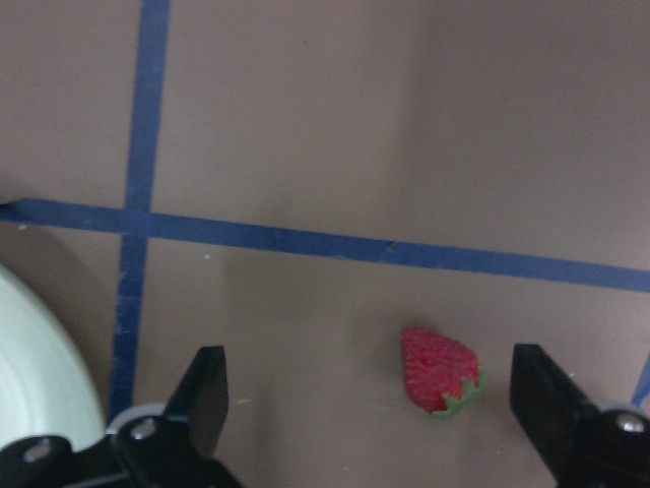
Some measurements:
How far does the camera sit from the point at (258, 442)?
Along the camera's viewing axis, the point at (258, 442) is 208mm out.
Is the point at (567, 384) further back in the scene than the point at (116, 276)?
no
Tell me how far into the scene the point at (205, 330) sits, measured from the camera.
Seen from the camera, the point at (205, 330) lies at a depth of 192mm.
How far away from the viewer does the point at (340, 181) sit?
Along the camera's viewing axis, the point at (340, 181) is 183mm out.
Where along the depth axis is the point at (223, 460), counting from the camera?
The point at (223, 460) sits 208mm from the camera.
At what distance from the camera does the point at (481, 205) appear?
Measured from the camera, the point at (481, 205) is 192mm away.
